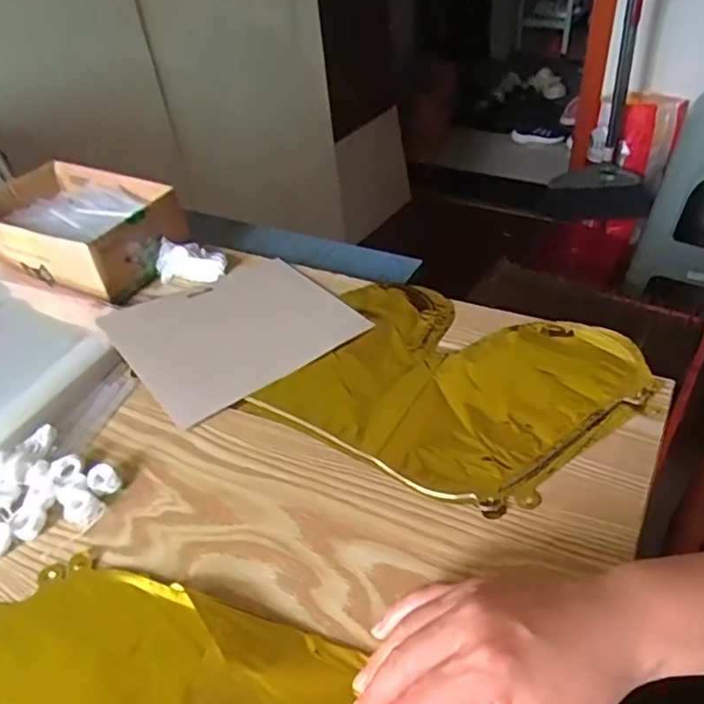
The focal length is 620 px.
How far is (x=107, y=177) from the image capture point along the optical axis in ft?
2.388

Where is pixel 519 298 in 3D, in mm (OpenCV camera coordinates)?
(280, -88, 1028)

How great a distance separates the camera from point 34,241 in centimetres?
62.3

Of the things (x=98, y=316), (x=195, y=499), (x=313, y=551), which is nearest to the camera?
(x=313, y=551)

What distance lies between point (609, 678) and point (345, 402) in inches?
11.43

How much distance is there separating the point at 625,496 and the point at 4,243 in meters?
0.627

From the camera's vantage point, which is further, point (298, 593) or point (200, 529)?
point (200, 529)

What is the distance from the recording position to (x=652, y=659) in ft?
0.862

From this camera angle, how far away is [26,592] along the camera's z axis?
0.394m

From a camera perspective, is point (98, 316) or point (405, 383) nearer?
point (405, 383)

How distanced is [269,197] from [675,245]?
121.7cm

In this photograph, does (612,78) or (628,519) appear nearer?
(628,519)

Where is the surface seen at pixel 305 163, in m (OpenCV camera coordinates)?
(-0.113, -0.471, 1.614)

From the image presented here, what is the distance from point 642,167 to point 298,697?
6.804 feet

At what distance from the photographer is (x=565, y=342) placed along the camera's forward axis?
0.519 meters

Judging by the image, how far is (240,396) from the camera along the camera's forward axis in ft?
1.702

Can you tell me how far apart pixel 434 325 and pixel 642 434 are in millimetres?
206

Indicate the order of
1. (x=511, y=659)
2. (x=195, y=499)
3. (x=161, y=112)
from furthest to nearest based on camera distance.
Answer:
(x=161, y=112), (x=195, y=499), (x=511, y=659)

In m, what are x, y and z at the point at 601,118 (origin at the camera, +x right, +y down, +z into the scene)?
(0.813, -0.757, 2.022)

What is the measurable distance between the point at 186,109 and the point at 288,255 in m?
0.826

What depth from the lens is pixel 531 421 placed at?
0.458 m

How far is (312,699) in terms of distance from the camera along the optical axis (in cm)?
31.9

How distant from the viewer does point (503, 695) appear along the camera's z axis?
9.96 inches
